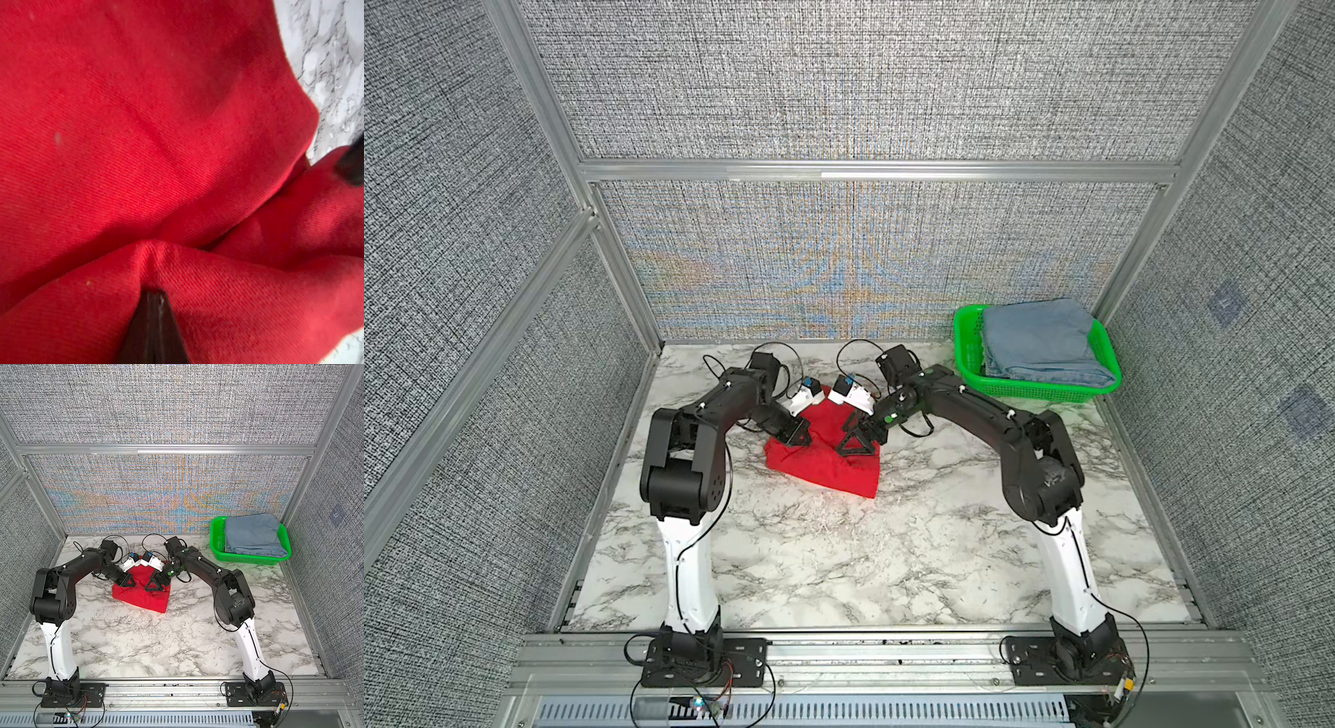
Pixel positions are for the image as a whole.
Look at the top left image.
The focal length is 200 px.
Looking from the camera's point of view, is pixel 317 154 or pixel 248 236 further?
pixel 317 154

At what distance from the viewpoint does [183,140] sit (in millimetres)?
104

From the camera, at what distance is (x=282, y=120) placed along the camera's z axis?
128 millimetres

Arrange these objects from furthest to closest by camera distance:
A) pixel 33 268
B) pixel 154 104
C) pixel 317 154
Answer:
pixel 317 154 > pixel 154 104 > pixel 33 268

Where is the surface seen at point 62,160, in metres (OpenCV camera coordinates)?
(-0.051, -0.009, 0.079)

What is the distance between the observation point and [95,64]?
3.48 inches

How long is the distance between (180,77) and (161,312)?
0.10 meters

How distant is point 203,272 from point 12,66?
108mm

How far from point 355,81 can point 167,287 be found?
0.25 m

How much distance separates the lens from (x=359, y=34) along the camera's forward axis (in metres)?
0.22

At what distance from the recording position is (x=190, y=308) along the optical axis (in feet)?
0.26

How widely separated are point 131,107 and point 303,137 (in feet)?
0.33

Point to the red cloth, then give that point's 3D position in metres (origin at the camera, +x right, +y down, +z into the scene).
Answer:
(72, 141), at (-0.047, -0.016, 0.082)

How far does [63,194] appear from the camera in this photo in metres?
0.08

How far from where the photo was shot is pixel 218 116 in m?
0.11

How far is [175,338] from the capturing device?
60 mm

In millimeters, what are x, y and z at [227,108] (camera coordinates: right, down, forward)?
(24, -37, 116)

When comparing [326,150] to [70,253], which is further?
[326,150]
